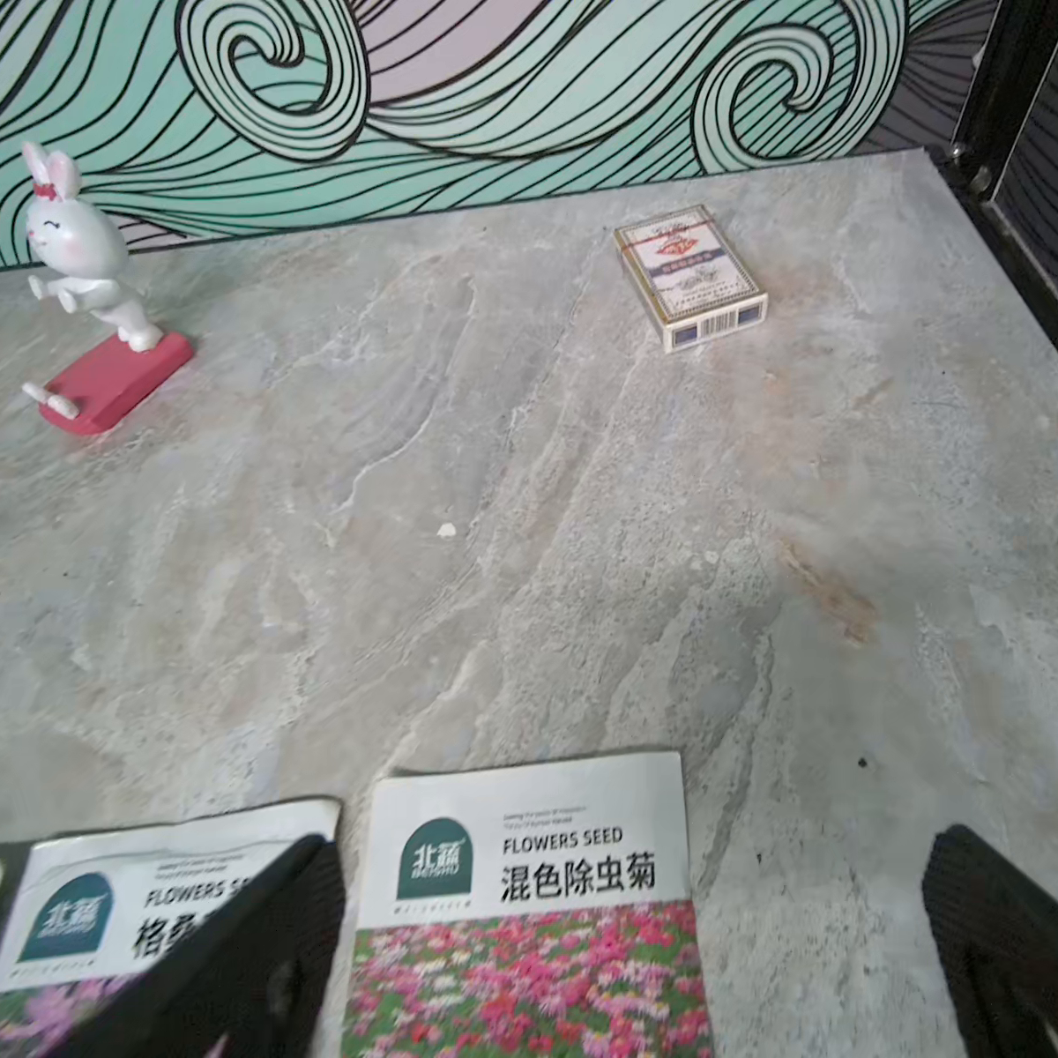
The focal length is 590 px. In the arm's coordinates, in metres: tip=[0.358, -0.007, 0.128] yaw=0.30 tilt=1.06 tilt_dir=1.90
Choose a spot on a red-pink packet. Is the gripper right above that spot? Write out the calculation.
Red-pink packet: at (527, 915)
Spot straight below the gripper: (640, 911)
Offset right in the picture: about -0.038 m
Offset up in the picture: about -0.002 m
Picture right, in the arm's axes = (cos(yaw), sin(yaw)) = (cos(0.30), sin(0.30)) = (0.955, 0.296)
Picture up, in the arm's axes = (-sin(yaw), cos(yaw)) = (-0.296, 0.955)
Move = offset right * picture right + offset up * picture up = -0.038 * (0.955, 0.296) + (-0.002) * (-0.296, 0.955) = (-0.036, -0.013) m
New position = tip + move = (0.358, -0.007) + (-0.036, -0.013) = (0.322, -0.020) m
Length of the move = sqrt((-0.036)^2 + (-0.013)^2) = 0.038 m
Lined up (within 0.02 m)? 0.038 >= 0.02, so no
